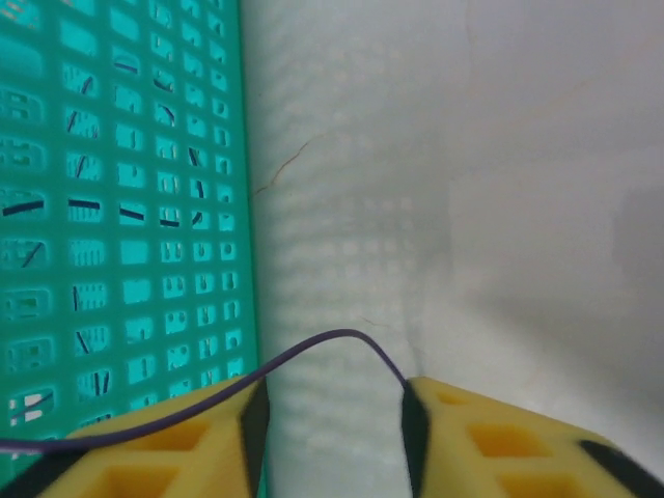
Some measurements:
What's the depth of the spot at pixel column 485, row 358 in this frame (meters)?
roughly 0.110 m
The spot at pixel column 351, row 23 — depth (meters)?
roughly 0.136 m
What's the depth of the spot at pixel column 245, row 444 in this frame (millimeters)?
roughly 77 mm
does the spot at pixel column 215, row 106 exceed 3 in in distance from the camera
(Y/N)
Y
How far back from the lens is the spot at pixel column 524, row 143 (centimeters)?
roughly 10.3 cm
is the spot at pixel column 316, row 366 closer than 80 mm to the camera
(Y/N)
N
